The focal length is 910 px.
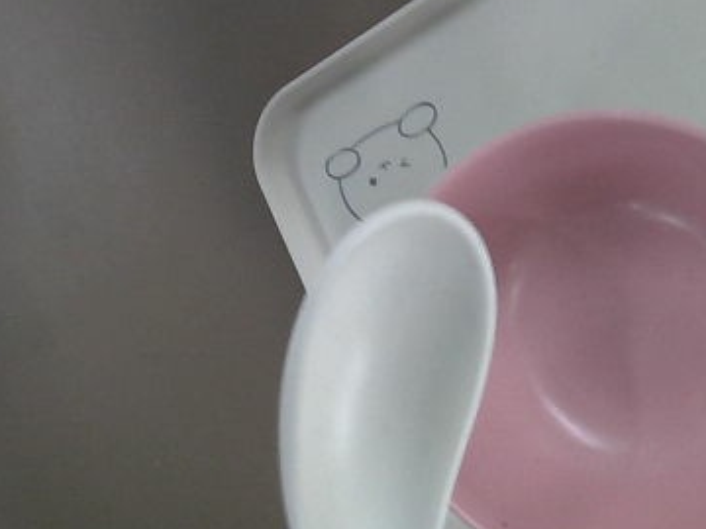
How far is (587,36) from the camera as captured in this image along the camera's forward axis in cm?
35.5

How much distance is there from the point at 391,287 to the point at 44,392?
40.8cm

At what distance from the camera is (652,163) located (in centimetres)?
26.8

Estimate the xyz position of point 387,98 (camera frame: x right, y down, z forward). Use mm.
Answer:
(15, -73, 398)

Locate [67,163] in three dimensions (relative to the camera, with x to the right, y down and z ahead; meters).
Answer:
(-0.158, -0.056, 0.495)

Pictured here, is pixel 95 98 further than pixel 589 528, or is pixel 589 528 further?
pixel 95 98

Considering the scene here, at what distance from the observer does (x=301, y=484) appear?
0.15 metres

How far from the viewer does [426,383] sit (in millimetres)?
164

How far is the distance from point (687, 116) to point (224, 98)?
212mm

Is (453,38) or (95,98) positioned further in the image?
(95,98)

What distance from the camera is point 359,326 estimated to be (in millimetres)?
164

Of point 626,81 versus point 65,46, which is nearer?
point 626,81

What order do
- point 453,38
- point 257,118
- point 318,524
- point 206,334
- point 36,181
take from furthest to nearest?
point 36,181, point 206,334, point 257,118, point 453,38, point 318,524

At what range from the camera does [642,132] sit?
0.841 ft

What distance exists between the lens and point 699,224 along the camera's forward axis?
282mm

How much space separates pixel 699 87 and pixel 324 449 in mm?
245

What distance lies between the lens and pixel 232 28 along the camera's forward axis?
433mm

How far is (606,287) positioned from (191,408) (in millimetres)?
247

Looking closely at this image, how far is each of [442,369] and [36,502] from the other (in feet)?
1.46

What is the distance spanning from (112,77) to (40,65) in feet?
0.18

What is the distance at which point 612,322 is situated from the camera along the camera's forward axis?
1.016 feet

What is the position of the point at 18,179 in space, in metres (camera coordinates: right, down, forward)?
(-0.193, -0.049, 0.515)

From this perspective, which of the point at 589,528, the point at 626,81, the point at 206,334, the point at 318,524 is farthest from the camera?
the point at 206,334
